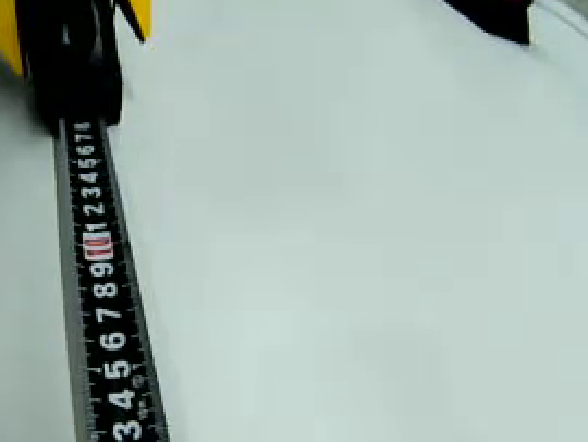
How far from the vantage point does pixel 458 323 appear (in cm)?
17.6

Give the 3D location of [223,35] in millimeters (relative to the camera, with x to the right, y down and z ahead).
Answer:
(-43, -132, 309)

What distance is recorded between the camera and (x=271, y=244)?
0.18 m

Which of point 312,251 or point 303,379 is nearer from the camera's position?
point 303,379

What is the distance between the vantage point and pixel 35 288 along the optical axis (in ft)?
0.49

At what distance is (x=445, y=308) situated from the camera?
180 mm

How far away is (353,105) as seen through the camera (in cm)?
26.4

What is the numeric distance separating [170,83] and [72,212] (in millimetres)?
120

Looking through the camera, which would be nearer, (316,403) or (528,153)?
(316,403)

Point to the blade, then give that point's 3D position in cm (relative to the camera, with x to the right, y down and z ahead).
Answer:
(103,329), at (-6.1, 3.5, 13.7)

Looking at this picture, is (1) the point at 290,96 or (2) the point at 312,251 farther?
(1) the point at 290,96

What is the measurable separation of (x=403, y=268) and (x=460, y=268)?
0.03m

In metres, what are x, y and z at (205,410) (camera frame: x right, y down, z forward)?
(-0.026, 0.060, 0.135)

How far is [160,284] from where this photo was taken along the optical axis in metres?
0.16

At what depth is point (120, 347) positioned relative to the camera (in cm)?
13.5

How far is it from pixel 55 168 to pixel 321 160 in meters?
0.13

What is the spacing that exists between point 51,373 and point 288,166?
0.14 metres

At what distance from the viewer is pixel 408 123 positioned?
263 mm
